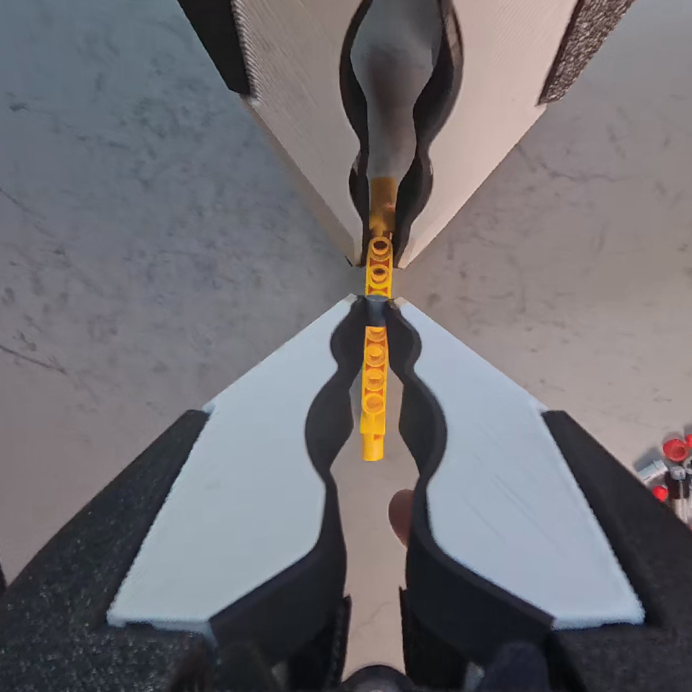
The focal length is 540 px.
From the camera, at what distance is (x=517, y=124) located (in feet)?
0.38

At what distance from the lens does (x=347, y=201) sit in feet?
0.44

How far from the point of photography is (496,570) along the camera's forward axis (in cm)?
6.7

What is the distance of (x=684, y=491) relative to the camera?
189mm

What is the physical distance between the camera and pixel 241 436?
9.1 cm

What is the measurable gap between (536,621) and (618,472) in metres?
0.03

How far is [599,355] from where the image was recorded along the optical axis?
184 mm

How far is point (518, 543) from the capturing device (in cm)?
7.0

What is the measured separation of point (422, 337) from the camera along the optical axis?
0.379 feet

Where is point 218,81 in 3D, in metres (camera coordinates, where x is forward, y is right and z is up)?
(0.172, -0.037, 0.080)

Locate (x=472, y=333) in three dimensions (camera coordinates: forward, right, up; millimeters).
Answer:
(186, 45, 4)

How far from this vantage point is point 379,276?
0.530 ft

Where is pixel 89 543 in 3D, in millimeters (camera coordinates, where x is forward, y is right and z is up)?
(74, -33, -26)

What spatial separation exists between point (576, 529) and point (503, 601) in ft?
0.05
